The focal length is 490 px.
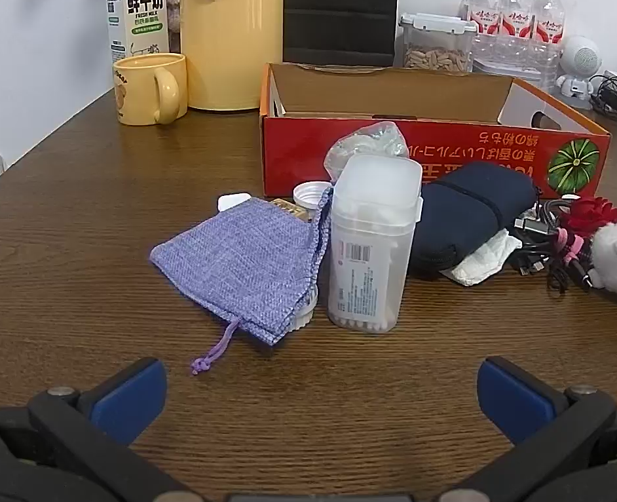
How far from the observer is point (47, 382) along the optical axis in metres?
0.230

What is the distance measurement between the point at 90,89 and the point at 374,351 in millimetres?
835

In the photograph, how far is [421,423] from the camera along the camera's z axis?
0.220 m

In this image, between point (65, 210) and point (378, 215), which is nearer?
point (378, 215)

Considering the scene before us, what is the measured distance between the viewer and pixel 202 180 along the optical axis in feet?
1.447

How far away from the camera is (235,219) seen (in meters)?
0.342

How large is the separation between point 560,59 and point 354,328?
2.480 feet

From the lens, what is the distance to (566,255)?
1.059ft

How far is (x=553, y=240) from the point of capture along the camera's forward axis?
32.6cm

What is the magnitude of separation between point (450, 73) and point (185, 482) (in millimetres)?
557

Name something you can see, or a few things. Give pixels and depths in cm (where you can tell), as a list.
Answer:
- clear cotton-swab box (371,241)
- snack container (435,42): 67.5 cm
- purple drawstring pouch (238,270): 29.4 cm
- milk carton (137,6): 61.1 cm
- dark navy case (470,216): 31.5 cm
- yellow mug (149,87): 54.5 cm

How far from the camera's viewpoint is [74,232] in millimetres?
358

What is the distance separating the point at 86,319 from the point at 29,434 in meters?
0.208

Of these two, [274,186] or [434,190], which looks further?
[274,186]

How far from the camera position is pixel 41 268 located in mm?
317

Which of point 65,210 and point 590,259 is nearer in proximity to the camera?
point 590,259

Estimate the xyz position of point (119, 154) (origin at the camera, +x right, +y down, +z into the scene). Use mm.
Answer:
(-204, -103, 494)

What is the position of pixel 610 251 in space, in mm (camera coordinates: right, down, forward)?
(202, 1, 283)
